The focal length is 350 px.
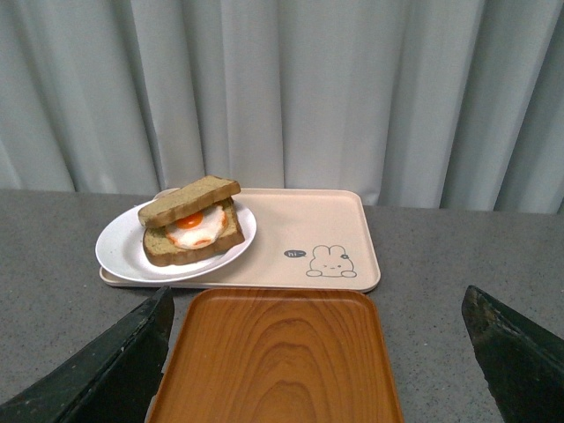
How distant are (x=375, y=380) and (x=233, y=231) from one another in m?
0.255

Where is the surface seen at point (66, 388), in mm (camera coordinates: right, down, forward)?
(-39, 31, 63)

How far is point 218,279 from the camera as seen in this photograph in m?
0.471

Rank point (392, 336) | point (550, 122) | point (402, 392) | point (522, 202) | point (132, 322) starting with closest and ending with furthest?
1. point (132, 322)
2. point (402, 392)
3. point (392, 336)
4. point (550, 122)
5. point (522, 202)

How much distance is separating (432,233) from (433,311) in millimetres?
175

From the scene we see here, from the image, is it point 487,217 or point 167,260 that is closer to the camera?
point 167,260

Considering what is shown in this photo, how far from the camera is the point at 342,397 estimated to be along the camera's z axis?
32.8 centimetres

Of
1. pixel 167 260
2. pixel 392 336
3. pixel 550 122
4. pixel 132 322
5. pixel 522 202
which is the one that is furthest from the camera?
pixel 522 202

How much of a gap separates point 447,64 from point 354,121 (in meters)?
0.155

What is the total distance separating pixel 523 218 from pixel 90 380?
2.304ft

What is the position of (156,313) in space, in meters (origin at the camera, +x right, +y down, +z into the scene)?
(-0.031, 0.024, 0.086)

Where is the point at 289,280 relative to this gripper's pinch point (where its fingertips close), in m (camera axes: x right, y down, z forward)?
(0.001, 0.064, 0.369)

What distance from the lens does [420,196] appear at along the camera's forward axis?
633mm

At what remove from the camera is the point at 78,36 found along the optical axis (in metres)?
0.534

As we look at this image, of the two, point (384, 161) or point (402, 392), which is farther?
point (384, 161)

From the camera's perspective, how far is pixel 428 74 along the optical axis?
530 mm

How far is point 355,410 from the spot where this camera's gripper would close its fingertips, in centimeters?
27.3

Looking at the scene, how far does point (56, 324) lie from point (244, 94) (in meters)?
0.408

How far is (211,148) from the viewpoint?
63.5 cm

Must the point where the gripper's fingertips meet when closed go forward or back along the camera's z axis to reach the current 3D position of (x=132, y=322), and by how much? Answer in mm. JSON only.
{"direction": "back", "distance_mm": 20}

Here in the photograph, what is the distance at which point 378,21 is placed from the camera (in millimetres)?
496

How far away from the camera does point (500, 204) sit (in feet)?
2.128

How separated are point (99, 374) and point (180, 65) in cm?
56.6

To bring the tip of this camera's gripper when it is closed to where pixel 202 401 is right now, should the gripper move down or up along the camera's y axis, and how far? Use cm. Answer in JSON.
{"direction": "down", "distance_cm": 15.1}

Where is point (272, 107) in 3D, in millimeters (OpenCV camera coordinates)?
(-16, -175, 571)

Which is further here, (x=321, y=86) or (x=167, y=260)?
(x=321, y=86)

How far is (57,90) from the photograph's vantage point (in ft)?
1.970
